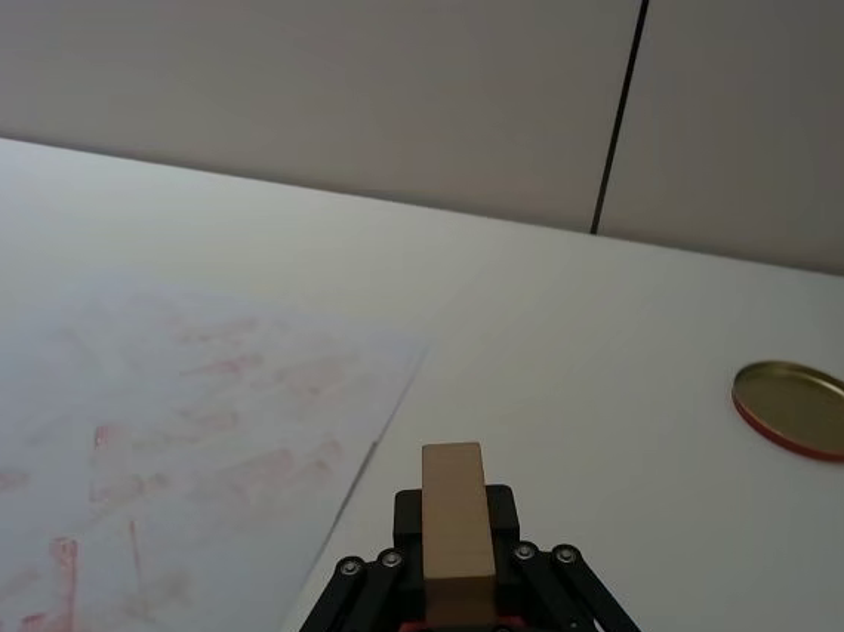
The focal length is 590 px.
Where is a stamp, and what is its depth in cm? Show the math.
Pixel: (455, 490)
Edge pixels: (422, 536), (490, 533)
Apparent span = √((490 − 422)² + (536 − 533)²) = 68 px
Actual span ≈ 1.8 cm
Depth = focal length × actual span ÷ apparent span = 590 × 1.8 ÷ 68 = 15.6 cm
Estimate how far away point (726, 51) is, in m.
0.327
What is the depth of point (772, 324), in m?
0.319
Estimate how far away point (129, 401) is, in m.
0.253
